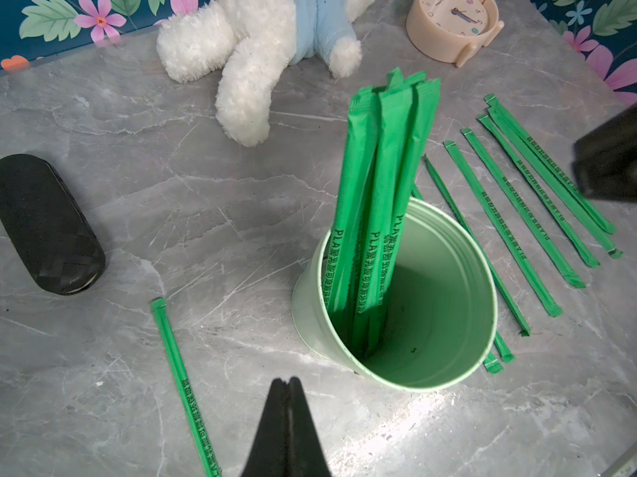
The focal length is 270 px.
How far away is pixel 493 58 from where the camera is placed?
0.461m

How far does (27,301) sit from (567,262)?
0.615 meters

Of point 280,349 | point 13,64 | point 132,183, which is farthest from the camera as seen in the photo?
point 13,64

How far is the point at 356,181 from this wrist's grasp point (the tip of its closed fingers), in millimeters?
89

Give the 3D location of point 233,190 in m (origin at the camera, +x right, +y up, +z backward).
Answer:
(-0.106, 0.055, -0.319)

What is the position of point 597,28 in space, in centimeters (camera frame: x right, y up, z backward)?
(46.8, 33.4, -50.8)

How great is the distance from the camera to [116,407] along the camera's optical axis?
23.4 centimetres

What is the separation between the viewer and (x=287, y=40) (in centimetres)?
30.8

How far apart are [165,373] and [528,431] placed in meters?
0.372

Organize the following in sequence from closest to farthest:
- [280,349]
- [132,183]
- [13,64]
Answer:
[280,349], [132,183], [13,64]

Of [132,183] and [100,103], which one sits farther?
[100,103]

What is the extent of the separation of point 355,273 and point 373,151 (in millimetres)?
78

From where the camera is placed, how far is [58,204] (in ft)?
0.818

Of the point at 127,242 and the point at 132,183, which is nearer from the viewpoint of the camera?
the point at 127,242

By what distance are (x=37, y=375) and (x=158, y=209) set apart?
0.622ft

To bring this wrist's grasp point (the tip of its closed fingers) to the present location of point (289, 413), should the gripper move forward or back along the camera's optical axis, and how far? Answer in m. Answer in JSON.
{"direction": "back", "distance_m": 0.020}

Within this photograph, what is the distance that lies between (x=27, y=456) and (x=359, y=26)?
0.642m

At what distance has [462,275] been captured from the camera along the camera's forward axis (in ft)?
0.594

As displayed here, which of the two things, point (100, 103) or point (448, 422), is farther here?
point (100, 103)

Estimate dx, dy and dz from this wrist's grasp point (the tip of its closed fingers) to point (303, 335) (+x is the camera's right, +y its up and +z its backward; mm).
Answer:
(-6, -41, -177)

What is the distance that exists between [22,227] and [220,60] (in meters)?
0.279

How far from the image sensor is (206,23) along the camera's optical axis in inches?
12.08

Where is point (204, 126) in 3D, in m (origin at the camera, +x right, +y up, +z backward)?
(-0.151, 0.138, -0.339)

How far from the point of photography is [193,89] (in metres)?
0.353

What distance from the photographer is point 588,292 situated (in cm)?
35.7

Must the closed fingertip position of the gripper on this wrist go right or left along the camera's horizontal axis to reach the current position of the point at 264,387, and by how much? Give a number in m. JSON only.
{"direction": "left", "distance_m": 0.045}

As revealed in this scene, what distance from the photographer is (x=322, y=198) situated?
33.6cm
